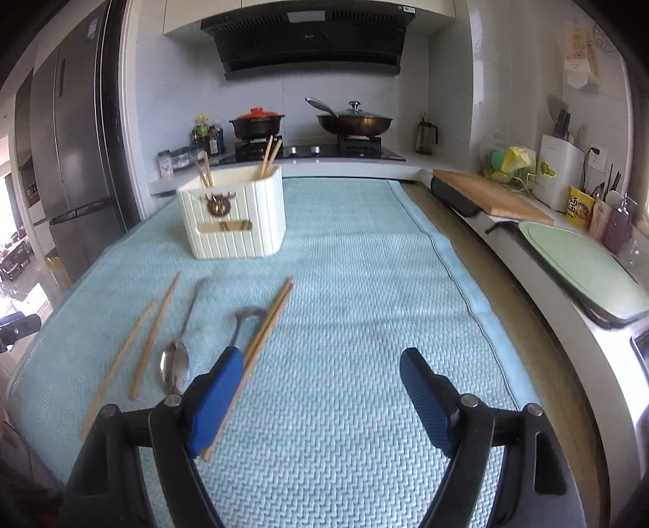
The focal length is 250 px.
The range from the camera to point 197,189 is thirty-two centimetres.
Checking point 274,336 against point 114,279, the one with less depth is point 274,336.
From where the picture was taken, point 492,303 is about twenty-nine centimetres away.
